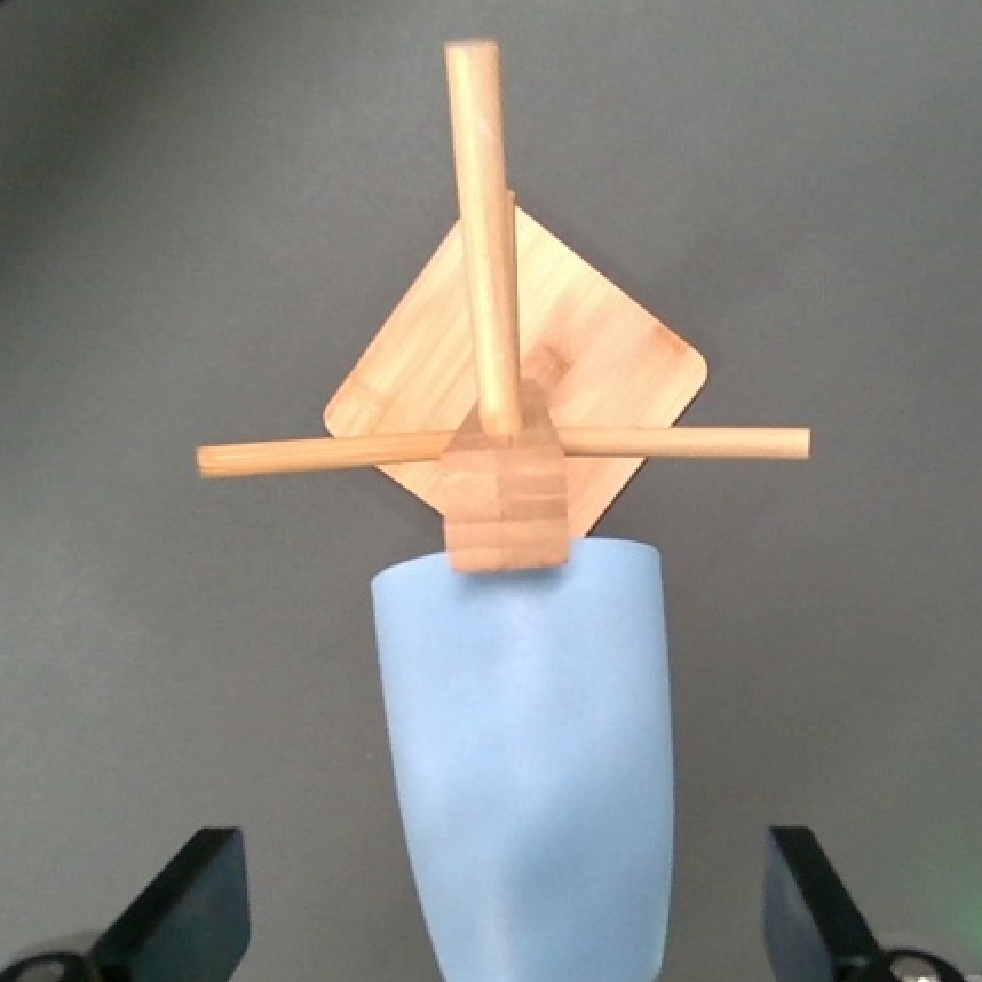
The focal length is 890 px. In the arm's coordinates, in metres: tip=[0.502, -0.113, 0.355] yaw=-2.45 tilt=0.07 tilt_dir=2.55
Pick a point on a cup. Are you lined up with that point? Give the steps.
Cup: pixel (527, 770)
Going straight down, the gripper lands at: (494, 775)
Gap right in the picture ≈ 0.008 m
Gap up in the picture ≈ 0.001 m
Picture right, in the arm's axes = (cos(yaw), sin(yaw)) = (cos(-2.45), sin(-2.45)) = (-0.770, -0.638)
Picture up, in the arm's axes = (-sin(yaw), cos(yaw)) = (0.638, -0.770)
Move = gap right * picture right + gap up * picture up = 0.008 * (-0.770, -0.638) + 0.001 * (0.638, -0.770) = (-0.006, -0.006) m
Target = tip + move = (0.502, -0.113) + (-0.006, -0.006) = (0.496, -0.119) m
Length of the move = sqrt((-0.006)^2 + (-0.006)^2) = 0.008 m
Lined up (within 0.02 m)? 0.008 < 0.02, so yes
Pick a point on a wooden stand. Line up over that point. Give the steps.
Wooden stand: pixel (584, 337)
Going straight down, the gripper lands at: (494, 775)
Gap right in the picture ≈ 0.044 m
Gap up in the picture ≈ 0.113 m
Picture right, in the arm's axes = (cos(yaw), sin(yaw)) = (cos(-2.45), sin(-2.45)) = (-0.770, -0.638)
Picture up, in the arm's axes = (-sin(yaw), cos(yaw)) = (0.638, -0.770)
Move = gap right * picture right + gap up * picture up = 0.044 * (-0.770, -0.638) + 0.113 * (0.638, -0.770) = (0.038, -0.115) m
Target = tip + move = (0.502, -0.113) + (0.038, -0.115) = (0.540, -0.228) m
Length of the move = sqrt(0.038^2 + (-0.115)^2) = 0.121 m
Lined up to begin with (within 0.02 m)? 0.121 >= 0.02, so no
